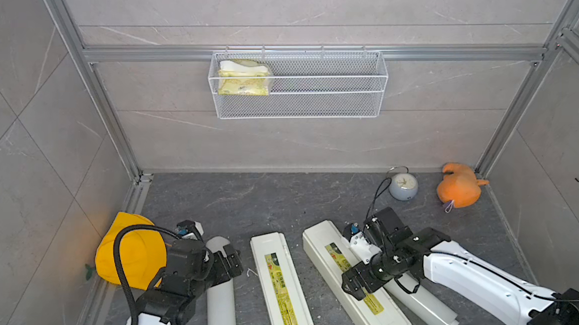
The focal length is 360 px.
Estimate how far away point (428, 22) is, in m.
0.89
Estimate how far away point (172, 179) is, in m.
1.21
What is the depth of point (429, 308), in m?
0.88
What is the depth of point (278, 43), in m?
0.93
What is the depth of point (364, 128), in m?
1.14
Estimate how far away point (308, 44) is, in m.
0.93
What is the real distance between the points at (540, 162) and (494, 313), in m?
0.69
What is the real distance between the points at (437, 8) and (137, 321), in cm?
92.4
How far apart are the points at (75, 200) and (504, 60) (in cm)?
118.5
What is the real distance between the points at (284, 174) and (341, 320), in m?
0.52
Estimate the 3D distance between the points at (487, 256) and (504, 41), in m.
0.57
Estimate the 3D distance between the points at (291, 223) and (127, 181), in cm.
60.3
